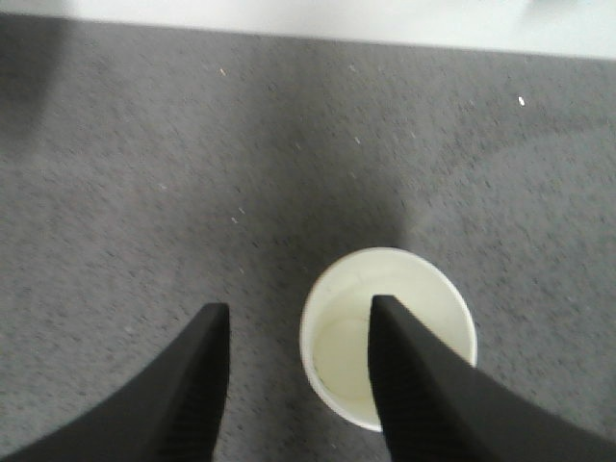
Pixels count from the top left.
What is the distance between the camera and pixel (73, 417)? approx. 0.334 m
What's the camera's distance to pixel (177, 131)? approx. 0.431 m
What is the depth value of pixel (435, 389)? approx. 0.078 m
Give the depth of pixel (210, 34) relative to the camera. approx. 0.478 m
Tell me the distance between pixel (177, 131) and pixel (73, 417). approx. 0.241 m
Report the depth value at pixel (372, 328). approx. 0.115 m
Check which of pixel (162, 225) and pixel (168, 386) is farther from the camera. pixel (162, 225)
